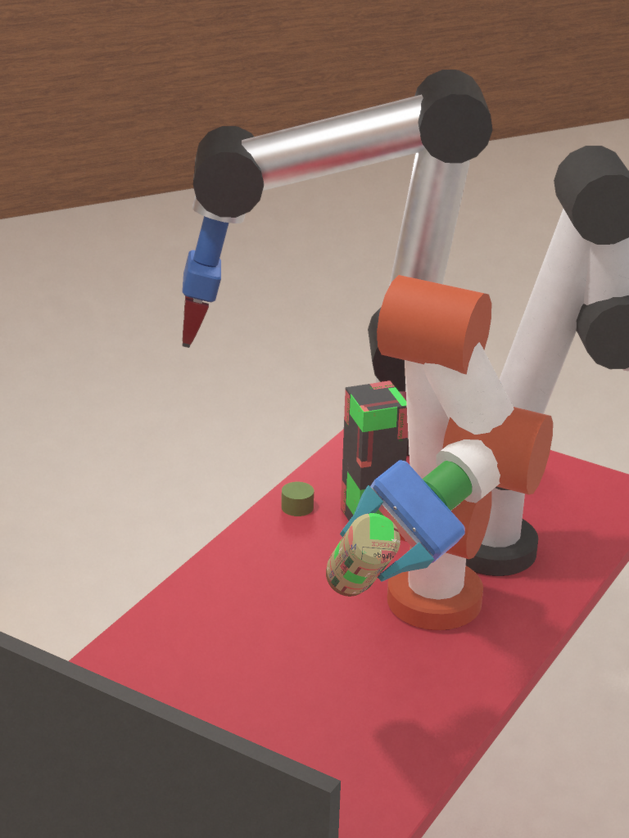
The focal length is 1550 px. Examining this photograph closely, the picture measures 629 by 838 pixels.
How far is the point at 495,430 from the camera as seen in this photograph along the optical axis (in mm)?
1875

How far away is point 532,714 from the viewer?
9.810ft

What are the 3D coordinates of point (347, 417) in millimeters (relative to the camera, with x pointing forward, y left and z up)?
(2284, -49, 2)

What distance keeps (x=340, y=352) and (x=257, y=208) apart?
104.4 centimetres

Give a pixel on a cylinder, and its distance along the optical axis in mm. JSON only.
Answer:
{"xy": [297, 498], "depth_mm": 2346}

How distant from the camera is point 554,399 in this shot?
406.3 centimetres

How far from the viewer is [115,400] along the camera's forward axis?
13.138 ft

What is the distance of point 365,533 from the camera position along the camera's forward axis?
1762mm

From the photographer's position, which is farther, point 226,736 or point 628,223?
point 628,223

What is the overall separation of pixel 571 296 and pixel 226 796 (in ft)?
2.723

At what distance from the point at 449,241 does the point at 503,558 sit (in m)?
0.501

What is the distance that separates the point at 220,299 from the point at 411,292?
271.6 centimetres

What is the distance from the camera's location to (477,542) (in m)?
2.098

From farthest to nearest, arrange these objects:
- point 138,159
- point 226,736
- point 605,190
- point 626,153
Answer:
point 626,153, point 138,159, point 605,190, point 226,736

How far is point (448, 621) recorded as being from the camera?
211.6 centimetres

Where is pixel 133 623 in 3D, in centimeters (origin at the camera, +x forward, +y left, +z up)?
(212.3, 24.7, -28.0)

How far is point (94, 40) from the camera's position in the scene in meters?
4.869

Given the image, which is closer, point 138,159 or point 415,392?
point 415,392
